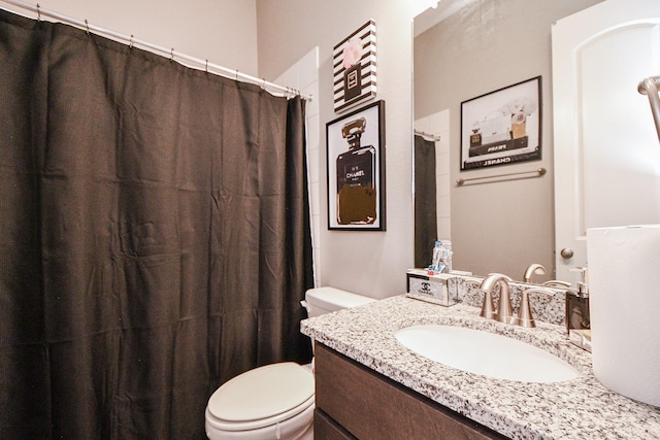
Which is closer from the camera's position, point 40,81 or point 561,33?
point 561,33

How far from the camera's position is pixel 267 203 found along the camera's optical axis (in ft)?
4.74

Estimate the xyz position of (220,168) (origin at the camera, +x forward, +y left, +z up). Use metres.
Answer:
(1.34, 0.51, 0.24)

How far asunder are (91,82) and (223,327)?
1.11 meters

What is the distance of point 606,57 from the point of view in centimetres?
68

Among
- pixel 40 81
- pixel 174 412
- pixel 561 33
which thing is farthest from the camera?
pixel 174 412

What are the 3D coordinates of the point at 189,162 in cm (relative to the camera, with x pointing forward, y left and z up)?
(127, 63, 26)

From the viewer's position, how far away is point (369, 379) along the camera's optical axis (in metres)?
0.59

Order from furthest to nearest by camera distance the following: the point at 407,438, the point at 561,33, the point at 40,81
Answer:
the point at 40,81
the point at 561,33
the point at 407,438

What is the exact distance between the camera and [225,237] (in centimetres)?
134

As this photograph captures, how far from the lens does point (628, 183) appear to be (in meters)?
0.66

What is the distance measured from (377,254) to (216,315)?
2.60 feet

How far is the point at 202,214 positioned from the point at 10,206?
598mm

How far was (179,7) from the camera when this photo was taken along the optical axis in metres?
1.77

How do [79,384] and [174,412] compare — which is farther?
[174,412]

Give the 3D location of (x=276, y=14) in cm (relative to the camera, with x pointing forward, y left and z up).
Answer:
(187, 35, 135)

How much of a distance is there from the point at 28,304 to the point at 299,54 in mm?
1684

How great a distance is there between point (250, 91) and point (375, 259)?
3.34 feet

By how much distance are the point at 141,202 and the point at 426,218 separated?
3.69 ft

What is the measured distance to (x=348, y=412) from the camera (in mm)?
640

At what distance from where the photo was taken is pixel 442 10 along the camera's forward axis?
994mm

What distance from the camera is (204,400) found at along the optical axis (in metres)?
1.29
